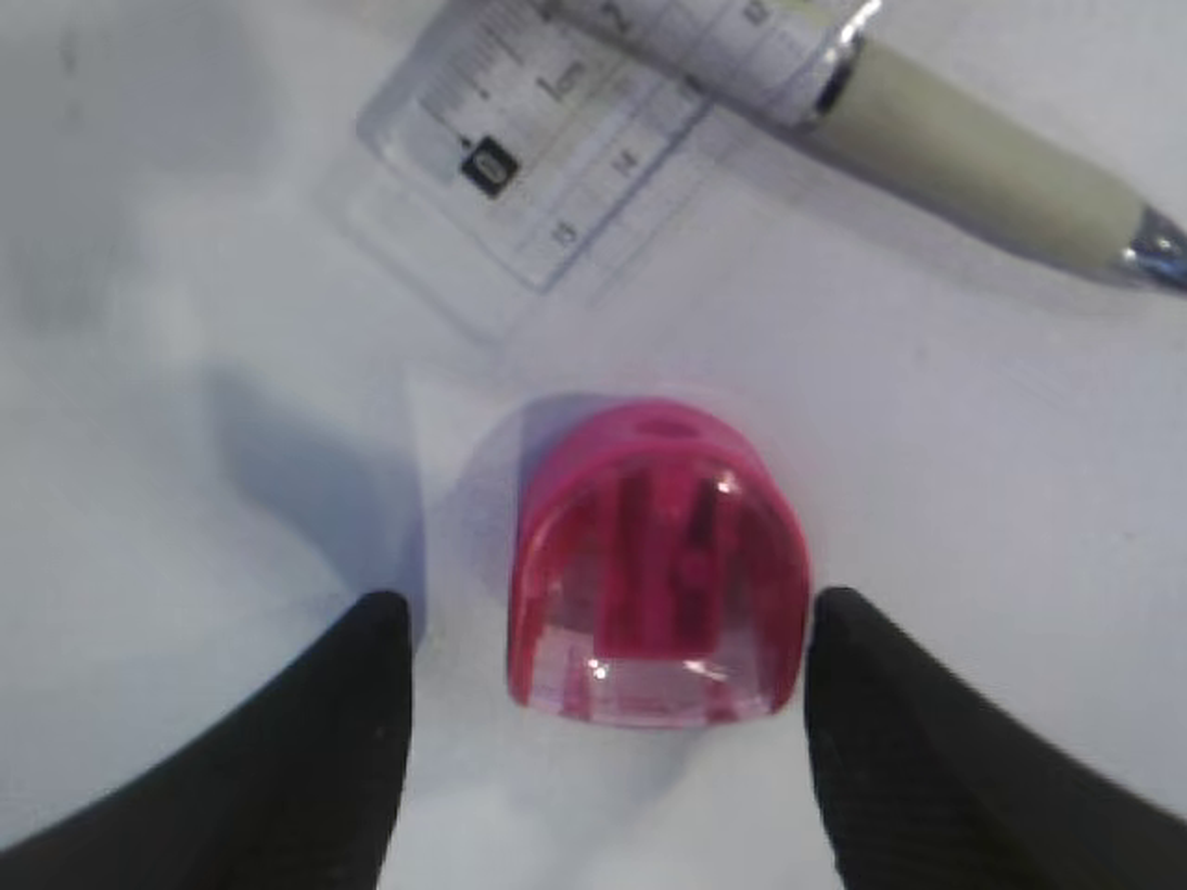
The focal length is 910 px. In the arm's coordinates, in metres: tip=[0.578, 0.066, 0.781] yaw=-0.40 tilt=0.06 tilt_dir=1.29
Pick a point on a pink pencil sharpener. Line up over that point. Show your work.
Pink pencil sharpener: pixel (661, 584)
Where the gripper would land: (613, 654)
Gap right in the image ≈ 0.005 m
Gap up in the image ≈ 0.015 m
Image right, in the arm's axes = (cos(yaw), sin(yaw)) = (cos(-0.40), sin(-0.40)) = (0.921, -0.389)
Image up, in the arm's axes = (-sin(yaw), cos(yaw)) = (0.389, 0.921)
Move = gap right × image right + gap up × image up = 0.005 × (0.921, -0.389) + 0.015 × (0.389, 0.921) = (0.010, 0.012) m
New position = tip + move = (0.578, 0.066) + (0.010, 0.012) = (0.588, 0.078) m
Distance to move = √(0.010² + 0.012²) = 0.016 m
Lined up before moving (within 0.02 m)? 0.016 < 0.02, so yes
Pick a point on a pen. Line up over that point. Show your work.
Pen: pixel (855, 102)
Where the gripper would land: (613, 654)
Gap right in the image ≈ 0.025 m
Gap up in the image ≈ 0.069 m
Image right, in the arm's axes = (cos(yaw), sin(yaw)) = (cos(-0.40), sin(-0.40)) = (0.921, -0.389)
Image up, in the arm's axes = (-sin(yaw), cos(yaw)) = (0.389, 0.921)
Move = gap right × image right + gap up × image up = 0.025 × (0.921, -0.389) + 0.069 × (0.389, 0.921) = (0.050, 0.054) m
New position = tip + move = (0.578, 0.066) + (0.050, 0.054) = (0.628, 0.120) m
Distance to move = √(0.050² + 0.054²) = 0.074 m
Lined up before moving (within 0.02 m)? 0.074 ≥ 0.02, so no
